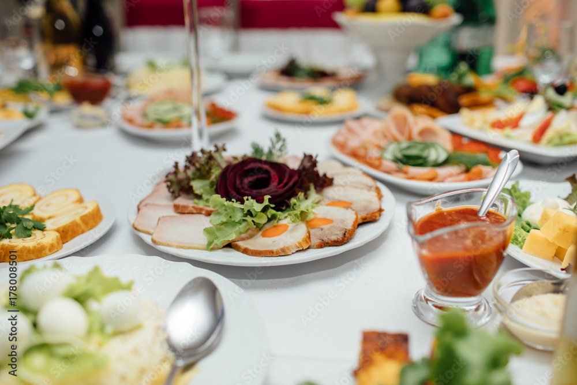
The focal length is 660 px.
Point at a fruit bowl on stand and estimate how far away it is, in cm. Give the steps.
Location: (393, 40)
Edge pixels: (369, 46), (461, 21)
Apparent size = √((461 − 369)² + (46 − 21)²) = 95 px
Physical size ≈ 18.4 cm
Distance from the camera = focal length × physical size ÷ apparent size = 660 × 18.4 ÷ 95 = 127.8 cm
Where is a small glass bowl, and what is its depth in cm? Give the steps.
Location: (522, 319)
Edge pixels: (508, 271), (546, 350)
Apparent size = √((546 − 508)² + (350 − 271)²) = 88 px
Physical size ≈ 7.1 cm
Distance from the camera = focal length × physical size ÷ apparent size = 660 × 7.1 ÷ 88 = 53.2 cm
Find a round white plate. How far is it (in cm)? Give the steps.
Location: (294, 258)
Edge pixels: (137, 235), (386, 228)
Apparent size = √((386 − 137)² + (235 − 228)²) = 249 px
Physical size ≈ 24.4 cm
Distance from the camera = focal length × physical size ÷ apparent size = 660 × 24.4 ÷ 249 = 64.7 cm
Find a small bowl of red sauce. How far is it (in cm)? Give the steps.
Location: (459, 251)
Edge pixels: (437, 325), (471, 189)
Apparent size = √((471 − 437)² + (325 − 189)²) = 140 px
Physical size ≈ 11.9 cm
Distance from the camera = focal length × physical size ÷ apparent size = 660 × 11.9 ÷ 140 = 56.1 cm
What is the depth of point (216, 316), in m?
0.531
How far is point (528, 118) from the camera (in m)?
0.986
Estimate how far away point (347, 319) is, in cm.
58.5
